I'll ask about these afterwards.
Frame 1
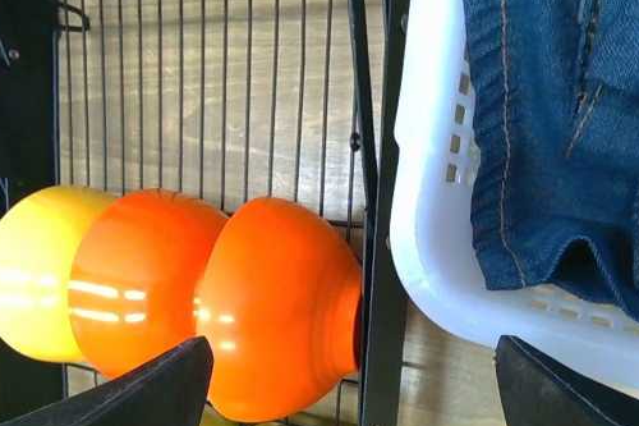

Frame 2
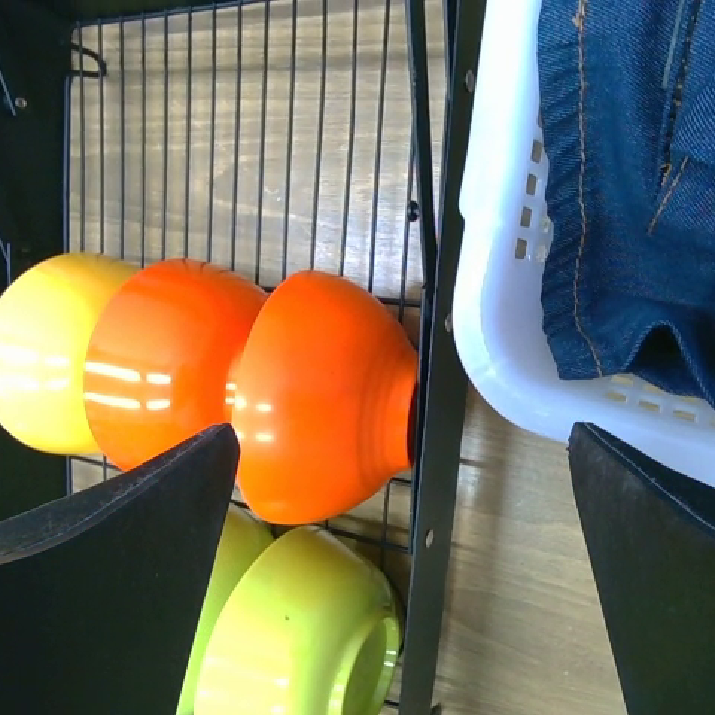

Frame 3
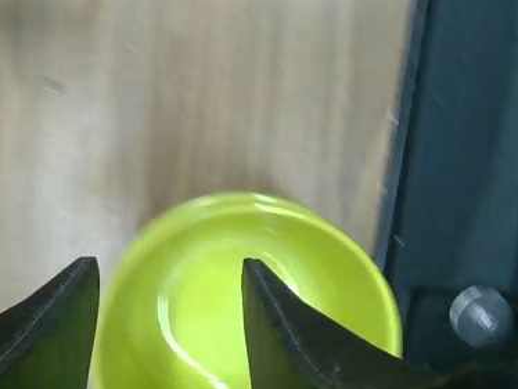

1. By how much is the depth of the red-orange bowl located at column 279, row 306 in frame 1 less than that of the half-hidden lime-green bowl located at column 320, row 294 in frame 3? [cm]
3.4 centimetres
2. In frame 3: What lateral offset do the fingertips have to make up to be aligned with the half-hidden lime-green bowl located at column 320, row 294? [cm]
right: 6.3 centimetres
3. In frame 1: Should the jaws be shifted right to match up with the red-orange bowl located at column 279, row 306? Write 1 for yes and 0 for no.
0
